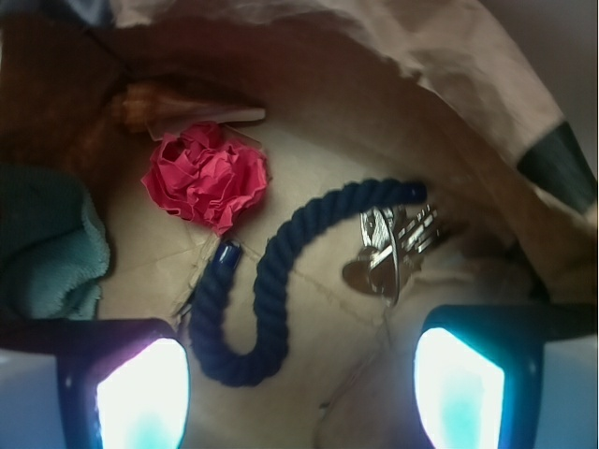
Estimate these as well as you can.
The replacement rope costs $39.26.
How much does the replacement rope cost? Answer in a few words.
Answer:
$39.26
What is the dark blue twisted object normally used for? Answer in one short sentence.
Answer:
It is normally used for tying or pulling things.
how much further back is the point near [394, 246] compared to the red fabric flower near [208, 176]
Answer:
3.4 centimetres
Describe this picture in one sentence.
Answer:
Two lit gripper fingers reach over a brown paper surface holding a dark blue twisted rope, a crumpled red item, a shell-like object, some shiny silver metal and a teal cloth.
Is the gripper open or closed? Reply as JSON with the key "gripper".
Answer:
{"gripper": "open"}
